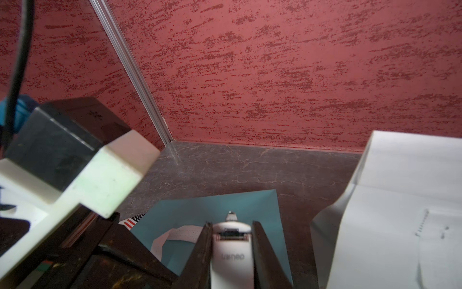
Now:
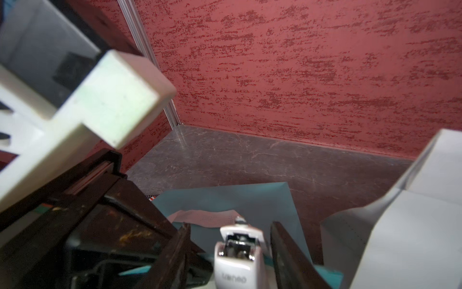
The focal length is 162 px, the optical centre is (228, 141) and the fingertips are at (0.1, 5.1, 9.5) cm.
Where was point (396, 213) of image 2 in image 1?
[355, 206]
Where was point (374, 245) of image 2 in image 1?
[344, 235]
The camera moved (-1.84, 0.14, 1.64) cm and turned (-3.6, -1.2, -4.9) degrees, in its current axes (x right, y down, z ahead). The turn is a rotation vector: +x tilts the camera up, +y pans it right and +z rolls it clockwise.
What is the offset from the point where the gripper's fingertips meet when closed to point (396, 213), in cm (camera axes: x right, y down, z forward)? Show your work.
Match in image 1: (355, 206)
Lens distortion: small
With the camera's turn undone = (355, 206) rotated by (3.6, 1.2, 4.9) degrees = (352, 206)
Shift in x = 352 - 396 = -44 px
Pixels from centre = 352 - 228 = 124 px
Depth = (focal length × move right - pixels from centre × move ahead) / shift = (162 × (-1.84) - 124 × 1.64) / (-44) = (-298.08 - 203.36) / (-44) = -501.44 / (-44) = 11.4 cm
Right of the camera ≈ 11.8 cm
Down from the camera ≈ 4.8 cm
Offset = (right, down, depth) - fingertips = (11.8, 4.8, 11.4) - (0.1, 5.1, 9.5) = (11.7, -0.3, 1.9) cm
Would closing now pinch that exact spot? no
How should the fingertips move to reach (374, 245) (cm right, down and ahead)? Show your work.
Match in image 1: (344, 235)
Lens distortion: small
With the camera's turn undone = (344, 235) rotated by (3.6, 1.2, 4.9) degrees = (337, 232)
Shift in x = 337 - 374 = -37 px
Pixels from centre = 337 - 228 = 109 px
Depth = (focal length × move right - pixels from centre × move ahead) / shift = (162 × (-1.84) - 109 × 1.64) / (-37) = (-298.08 - 178.76) / (-37) = -476.84 / (-37) = 12.9 cm
Right of the camera ≈ 11.7 cm
Down from the camera ≈ 7.7 cm
Offset = (right, down, depth) - fingertips = (11.7, 7.7, 12.9) - (0.1, 5.1, 9.5) = (11.6, 2.6, 3.4) cm
Would closing now pinch that exact spot? no
